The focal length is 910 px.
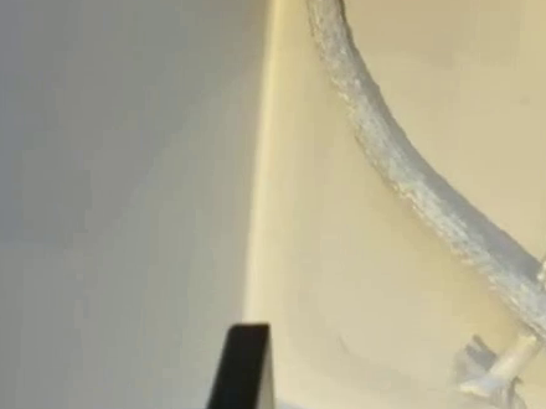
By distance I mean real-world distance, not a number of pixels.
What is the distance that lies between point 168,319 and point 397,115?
13.4 cm

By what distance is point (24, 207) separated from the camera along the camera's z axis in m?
0.325

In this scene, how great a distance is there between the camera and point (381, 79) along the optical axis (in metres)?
0.373

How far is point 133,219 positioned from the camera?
1.227 ft

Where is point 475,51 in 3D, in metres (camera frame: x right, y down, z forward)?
(0.079, -0.059, 0.350)

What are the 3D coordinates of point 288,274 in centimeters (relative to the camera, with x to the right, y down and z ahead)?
(0.7, 3.2, 41.5)

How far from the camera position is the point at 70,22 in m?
0.323

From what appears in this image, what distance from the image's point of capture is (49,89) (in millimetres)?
324

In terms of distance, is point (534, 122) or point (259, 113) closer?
point (534, 122)

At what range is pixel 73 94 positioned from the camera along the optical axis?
33.3 centimetres

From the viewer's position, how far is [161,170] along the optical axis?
0.381 m

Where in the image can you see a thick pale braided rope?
(437, 211)

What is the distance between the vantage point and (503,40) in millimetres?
344

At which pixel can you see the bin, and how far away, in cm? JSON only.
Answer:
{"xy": [99, 124], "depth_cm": 34.7}

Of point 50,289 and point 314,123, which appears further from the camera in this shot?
point 314,123

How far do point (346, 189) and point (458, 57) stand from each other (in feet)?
0.245

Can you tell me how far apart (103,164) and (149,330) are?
8.2 centimetres

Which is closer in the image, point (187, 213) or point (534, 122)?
point (534, 122)
